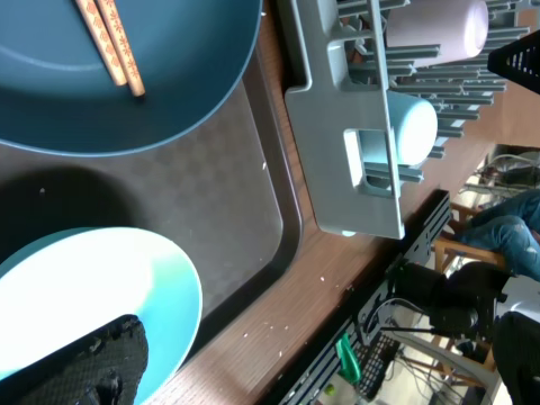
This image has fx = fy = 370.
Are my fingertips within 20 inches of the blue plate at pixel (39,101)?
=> Yes.
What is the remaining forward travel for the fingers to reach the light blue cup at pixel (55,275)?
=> 3.9 inches.
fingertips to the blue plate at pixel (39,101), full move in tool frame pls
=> Left: 5.6 inches; up: 1.5 inches; forward: 4.7 inches.
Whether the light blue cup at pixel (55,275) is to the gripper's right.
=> No.
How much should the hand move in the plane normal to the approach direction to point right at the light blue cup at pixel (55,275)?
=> Left: 6.0 inches; down: 2.3 inches.
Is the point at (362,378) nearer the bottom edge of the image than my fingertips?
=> Yes.
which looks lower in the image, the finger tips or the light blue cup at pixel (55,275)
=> The finger tips.
